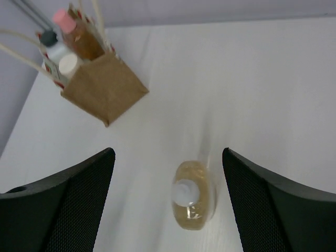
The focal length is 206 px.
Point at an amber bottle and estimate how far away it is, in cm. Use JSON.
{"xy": [192, 196], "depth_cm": 22.7}
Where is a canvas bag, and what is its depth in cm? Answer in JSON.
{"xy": [103, 87], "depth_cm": 43.2}
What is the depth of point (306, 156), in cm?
36.3
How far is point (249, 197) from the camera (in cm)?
9.8
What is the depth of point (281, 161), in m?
0.37
